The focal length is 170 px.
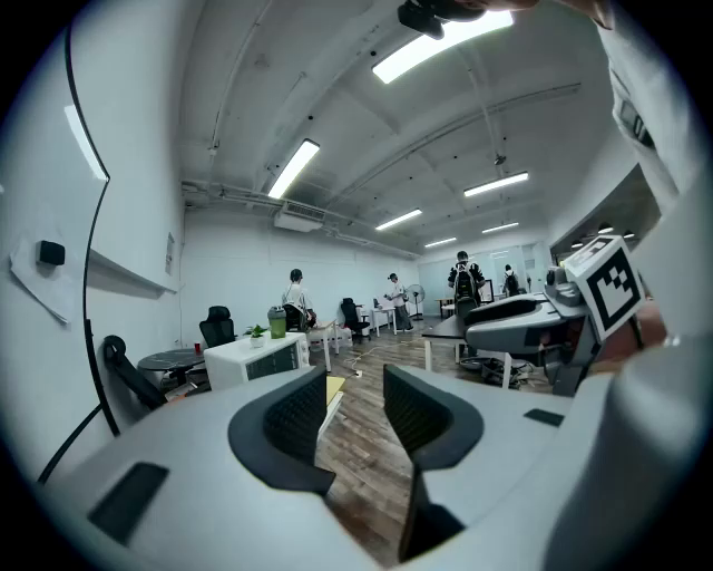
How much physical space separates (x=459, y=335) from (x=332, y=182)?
3.285 metres

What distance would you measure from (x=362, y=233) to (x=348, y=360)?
3453 millimetres

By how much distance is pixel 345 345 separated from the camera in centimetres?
386.1

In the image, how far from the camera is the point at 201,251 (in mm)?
2472

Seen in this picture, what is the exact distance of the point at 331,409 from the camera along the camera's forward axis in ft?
1.932

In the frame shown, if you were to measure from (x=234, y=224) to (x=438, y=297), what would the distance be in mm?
6796

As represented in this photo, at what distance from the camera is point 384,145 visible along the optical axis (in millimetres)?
2207

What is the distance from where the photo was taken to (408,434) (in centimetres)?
7.6

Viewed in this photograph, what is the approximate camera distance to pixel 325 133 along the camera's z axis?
6.188ft

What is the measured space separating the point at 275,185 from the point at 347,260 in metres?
3.058

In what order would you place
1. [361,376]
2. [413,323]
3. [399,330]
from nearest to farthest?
[361,376]
[399,330]
[413,323]

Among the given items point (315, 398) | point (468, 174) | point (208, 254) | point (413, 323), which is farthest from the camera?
point (413, 323)

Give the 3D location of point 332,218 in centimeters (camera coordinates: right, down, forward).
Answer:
(-53.6, -161.7, 406.6)

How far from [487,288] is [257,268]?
463.6 centimetres

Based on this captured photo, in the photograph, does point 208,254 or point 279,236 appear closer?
point 208,254

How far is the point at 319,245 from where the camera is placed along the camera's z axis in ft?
14.208

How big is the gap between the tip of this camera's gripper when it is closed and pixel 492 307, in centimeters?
20.4

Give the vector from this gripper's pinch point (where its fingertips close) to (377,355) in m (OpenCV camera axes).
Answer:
(0.443, 1.366, 2.984)

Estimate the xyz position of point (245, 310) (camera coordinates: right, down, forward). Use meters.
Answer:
(-2.136, 0.563, 2.970)

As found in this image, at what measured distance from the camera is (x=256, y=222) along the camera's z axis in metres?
3.257

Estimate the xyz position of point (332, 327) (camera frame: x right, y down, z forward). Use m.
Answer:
(-0.488, 1.035, 3.754)

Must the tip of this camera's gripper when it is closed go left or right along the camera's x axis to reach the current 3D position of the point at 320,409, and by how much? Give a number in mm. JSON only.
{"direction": "left", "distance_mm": 32}

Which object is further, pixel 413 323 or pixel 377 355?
pixel 413 323

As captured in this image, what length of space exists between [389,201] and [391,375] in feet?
15.504

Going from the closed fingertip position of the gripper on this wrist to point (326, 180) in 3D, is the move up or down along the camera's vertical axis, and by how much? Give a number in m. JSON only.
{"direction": "up", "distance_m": 2.035}

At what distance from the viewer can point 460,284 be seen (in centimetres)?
225.6

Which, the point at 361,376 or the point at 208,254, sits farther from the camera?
the point at 208,254
